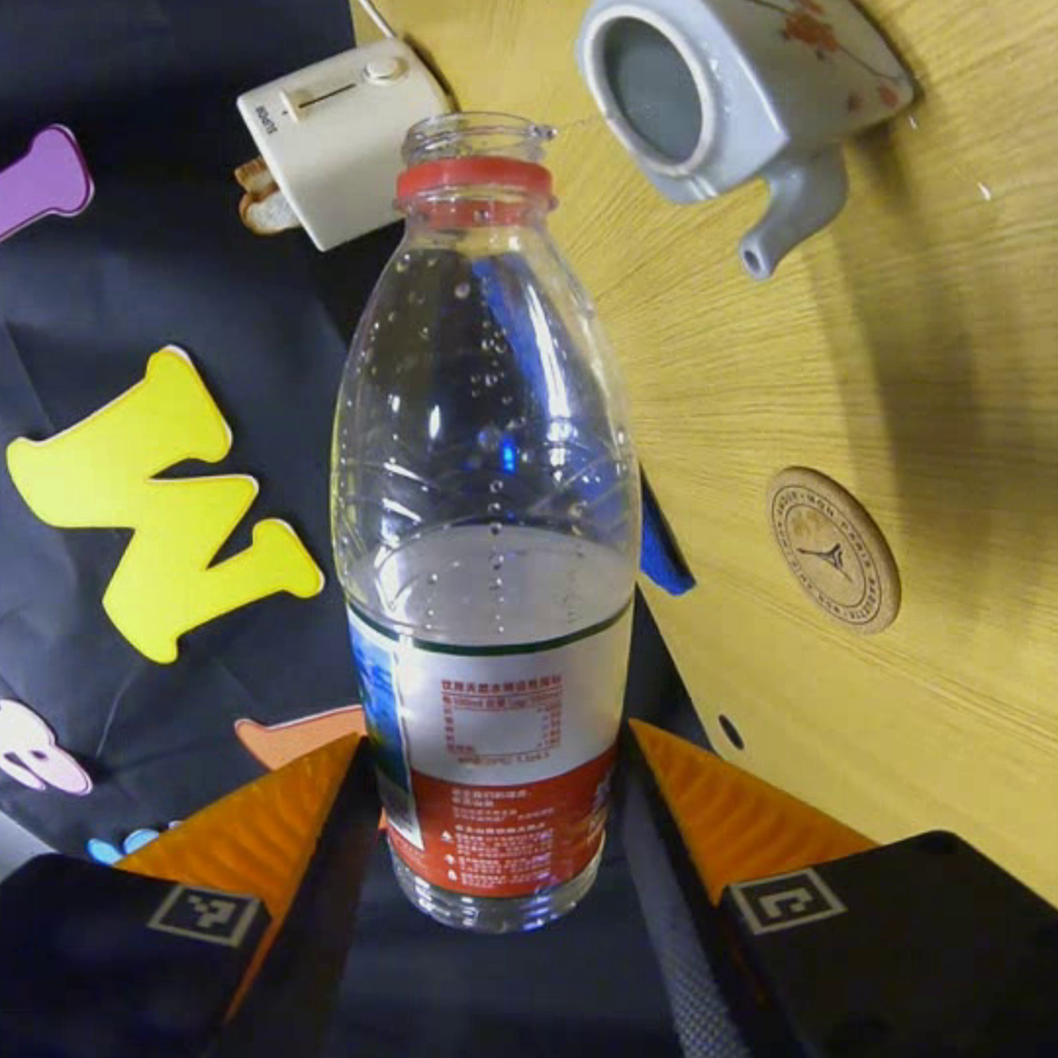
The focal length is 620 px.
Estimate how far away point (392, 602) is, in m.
0.098
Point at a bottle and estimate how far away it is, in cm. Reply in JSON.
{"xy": [480, 455], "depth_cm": 9.6}
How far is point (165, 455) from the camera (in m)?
0.627
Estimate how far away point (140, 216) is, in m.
0.585
